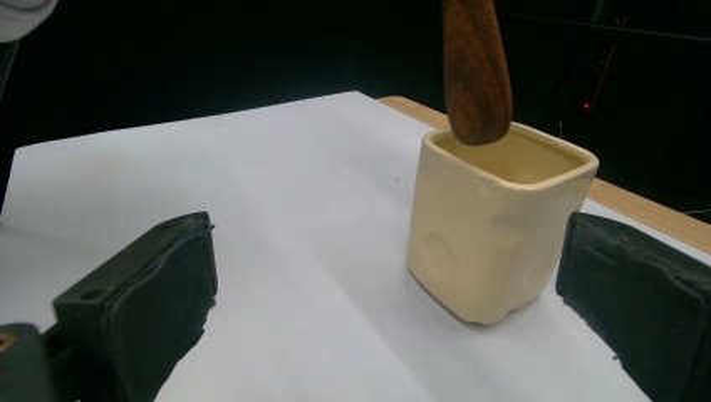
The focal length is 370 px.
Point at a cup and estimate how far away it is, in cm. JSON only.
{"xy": [502, 190], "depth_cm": 18.2}
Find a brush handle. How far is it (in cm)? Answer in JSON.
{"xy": [477, 87], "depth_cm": 17.4}
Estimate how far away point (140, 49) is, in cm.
68.7
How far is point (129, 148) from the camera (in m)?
0.45
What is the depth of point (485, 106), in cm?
17.6
